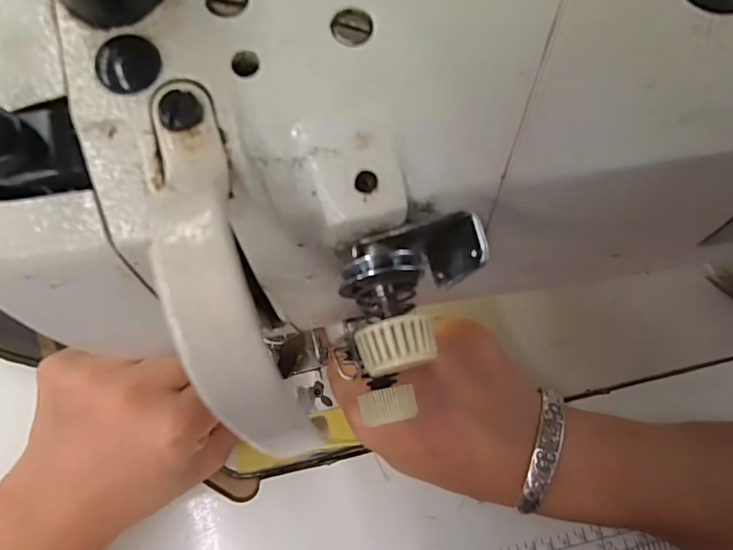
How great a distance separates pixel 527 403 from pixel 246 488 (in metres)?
0.168

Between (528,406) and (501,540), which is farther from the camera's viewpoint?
(501,540)

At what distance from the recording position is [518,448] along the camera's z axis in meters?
0.220

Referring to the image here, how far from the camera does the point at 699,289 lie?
0.309 m

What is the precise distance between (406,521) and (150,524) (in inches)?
5.77

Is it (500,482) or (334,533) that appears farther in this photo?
(334,533)

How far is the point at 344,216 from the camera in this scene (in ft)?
0.299

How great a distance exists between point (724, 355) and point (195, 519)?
1.103 feet

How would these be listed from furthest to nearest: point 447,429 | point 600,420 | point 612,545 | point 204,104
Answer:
point 612,545
point 600,420
point 447,429
point 204,104

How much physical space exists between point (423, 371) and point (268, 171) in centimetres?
14.5

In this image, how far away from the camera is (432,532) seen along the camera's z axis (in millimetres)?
272

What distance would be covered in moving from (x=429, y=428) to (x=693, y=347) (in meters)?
0.201

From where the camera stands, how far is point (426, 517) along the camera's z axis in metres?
0.274

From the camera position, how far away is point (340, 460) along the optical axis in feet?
0.934

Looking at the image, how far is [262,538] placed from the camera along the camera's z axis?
27.4 cm

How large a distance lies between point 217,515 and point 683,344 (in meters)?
0.302

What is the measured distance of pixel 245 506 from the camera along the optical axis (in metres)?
0.279

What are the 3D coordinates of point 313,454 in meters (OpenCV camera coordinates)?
(-0.031, 0.107, 0.287)

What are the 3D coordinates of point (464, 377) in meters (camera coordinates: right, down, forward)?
(0.045, 0.047, 0.222)

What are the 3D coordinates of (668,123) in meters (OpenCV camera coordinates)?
(0.058, -0.028, 0.098)

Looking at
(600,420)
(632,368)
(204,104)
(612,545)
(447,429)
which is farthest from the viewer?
(632,368)

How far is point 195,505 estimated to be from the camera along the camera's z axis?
0.909 feet

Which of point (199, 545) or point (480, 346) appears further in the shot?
point (199, 545)
